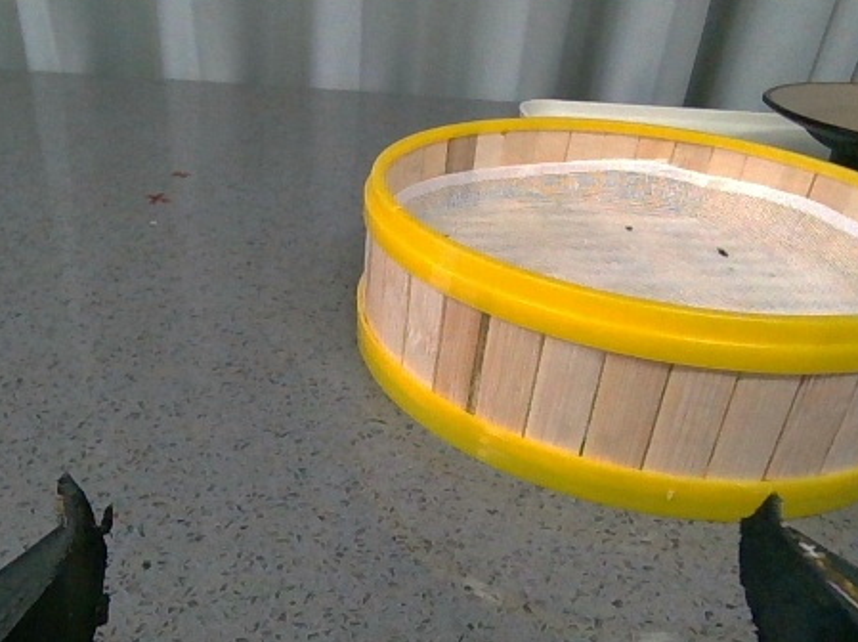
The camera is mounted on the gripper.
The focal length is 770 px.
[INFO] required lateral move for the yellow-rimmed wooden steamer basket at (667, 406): Right
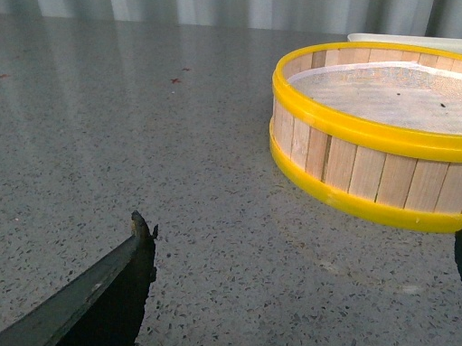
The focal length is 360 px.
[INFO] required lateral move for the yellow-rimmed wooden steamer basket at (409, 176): Right
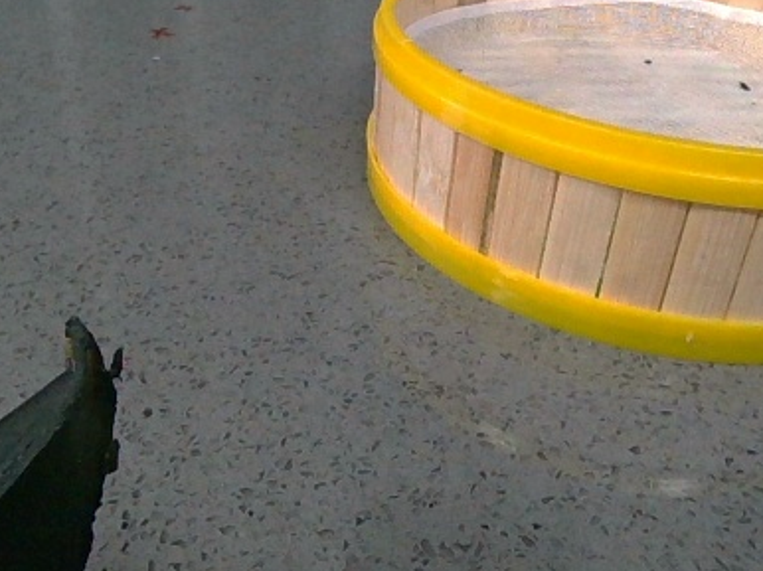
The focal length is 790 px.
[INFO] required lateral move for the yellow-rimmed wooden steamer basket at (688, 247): Right
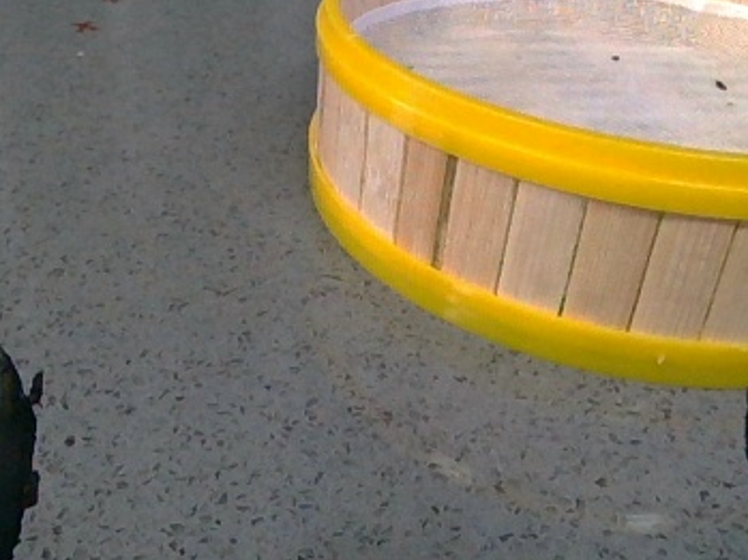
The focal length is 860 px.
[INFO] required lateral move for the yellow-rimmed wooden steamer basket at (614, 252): Right
